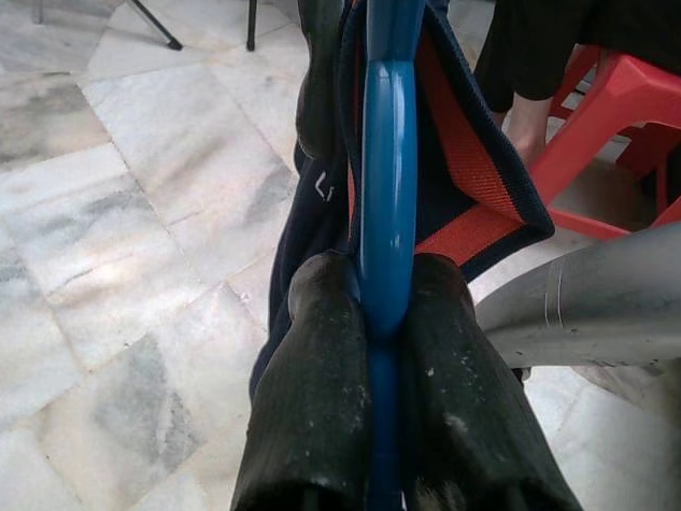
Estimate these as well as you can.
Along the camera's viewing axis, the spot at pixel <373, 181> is 77mm out.
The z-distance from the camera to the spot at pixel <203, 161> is 1019mm.
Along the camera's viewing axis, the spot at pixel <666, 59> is 620mm out.
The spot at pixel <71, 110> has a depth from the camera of 1048mm.
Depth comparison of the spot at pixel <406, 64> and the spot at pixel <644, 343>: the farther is the spot at pixel <644, 343>.
